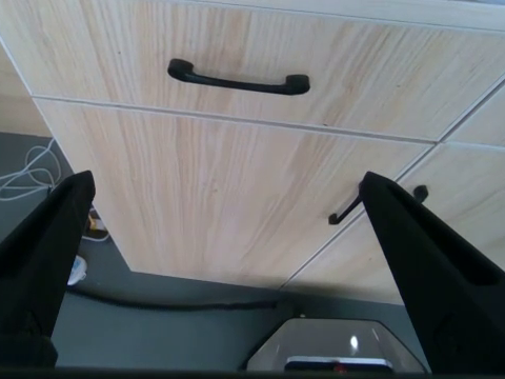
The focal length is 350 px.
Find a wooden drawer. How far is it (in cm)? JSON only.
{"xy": [400, 75], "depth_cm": 30.5}
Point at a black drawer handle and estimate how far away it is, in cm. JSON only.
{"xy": [180, 68], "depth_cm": 31.1}
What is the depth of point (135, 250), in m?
0.82
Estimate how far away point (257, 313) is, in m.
1.02
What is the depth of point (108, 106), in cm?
38.3
